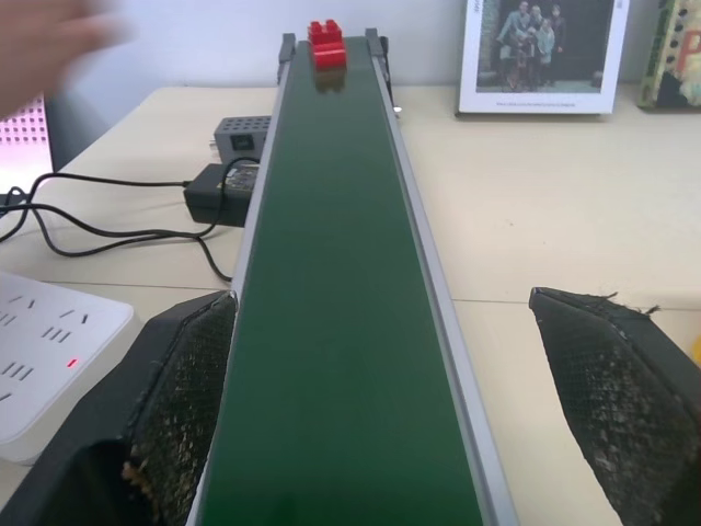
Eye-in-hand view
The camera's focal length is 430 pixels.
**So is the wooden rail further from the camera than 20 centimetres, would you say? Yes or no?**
Can't see any wooden rail

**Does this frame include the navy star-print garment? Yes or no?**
No

